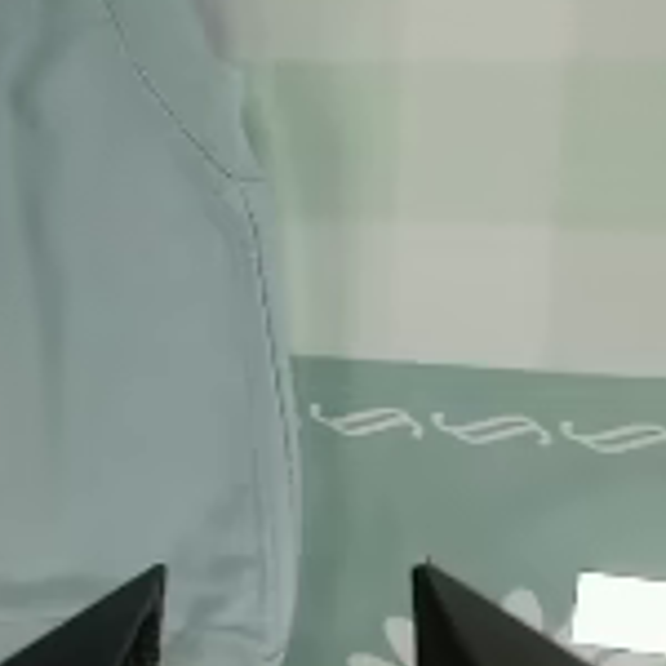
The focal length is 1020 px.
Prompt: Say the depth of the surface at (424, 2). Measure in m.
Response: Depth: 0.252 metres.

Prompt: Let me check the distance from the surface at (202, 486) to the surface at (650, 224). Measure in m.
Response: Close to 0.150 metres.

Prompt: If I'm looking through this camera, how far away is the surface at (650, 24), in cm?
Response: Estimated at 24.8 centimetres.

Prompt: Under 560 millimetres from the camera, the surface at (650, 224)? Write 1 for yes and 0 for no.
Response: 1

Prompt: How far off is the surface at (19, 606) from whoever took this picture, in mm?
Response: It's roughly 342 millimetres from the lens.

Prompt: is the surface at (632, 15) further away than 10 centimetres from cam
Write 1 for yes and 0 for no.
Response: 1

